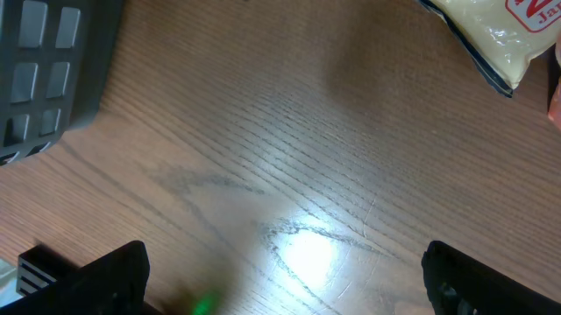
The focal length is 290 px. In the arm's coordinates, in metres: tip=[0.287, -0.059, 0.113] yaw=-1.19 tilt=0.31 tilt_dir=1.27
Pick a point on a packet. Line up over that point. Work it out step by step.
Packet: at (505, 30)
Where the gripper would land: (321, 160)
Error right in the image ≈ 0.087 m
Error up in the image ≈ 0.083 m
Image right, in the arm's axes = (cos(yaw), sin(yaw)) = (cos(-1.19), sin(-1.19)) = (0.372, -0.928)
Image up, in the arm's axes = (-sin(yaw), cos(yaw)) = (0.928, 0.372)
Move = error right × image right + error up × image up = 0.087 × (0.372, -0.928) + 0.083 × (0.928, 0.372) = (0.109, -0.050) m
Goal = tip + move = (0.287, -0.059) + (0.109, -0.050) = (0.396, -0.109) m
Distance to move = √(0.109² + (-0.050)²) = 0.120 m
Lined up already (within 0.02 m)? 0.120 ≥ 0.02, so no
